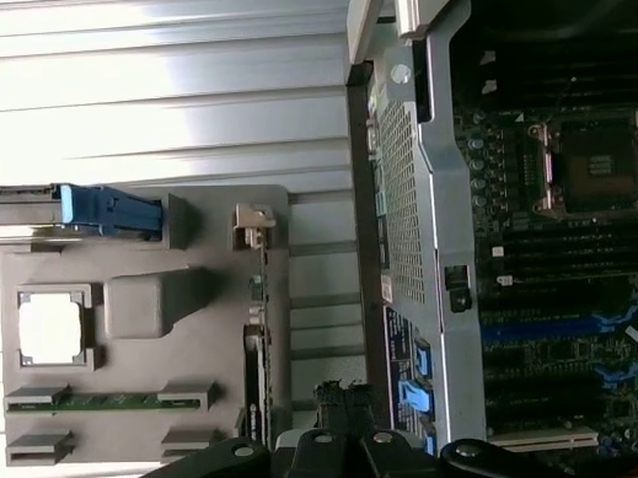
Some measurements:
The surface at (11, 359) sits 36 cm from the camera.
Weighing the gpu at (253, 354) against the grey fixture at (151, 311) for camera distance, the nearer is the grey fixture.
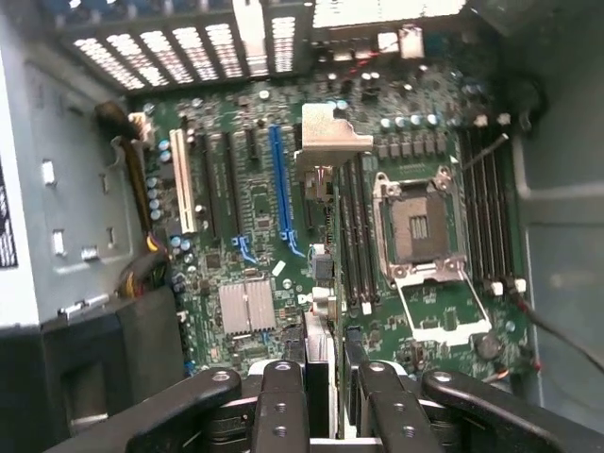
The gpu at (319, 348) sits 13 cm from the camera.
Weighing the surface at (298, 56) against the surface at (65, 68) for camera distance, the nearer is the surface at (65, 68).
